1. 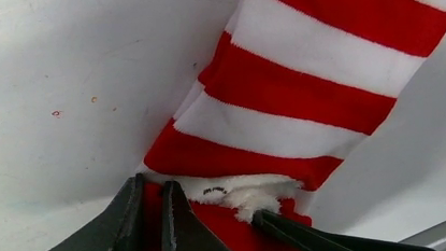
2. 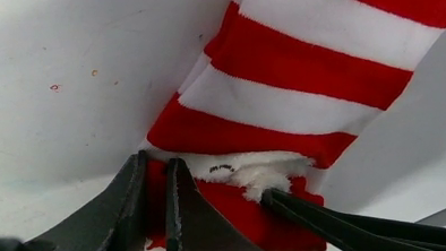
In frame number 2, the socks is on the right.
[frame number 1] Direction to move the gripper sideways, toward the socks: right.
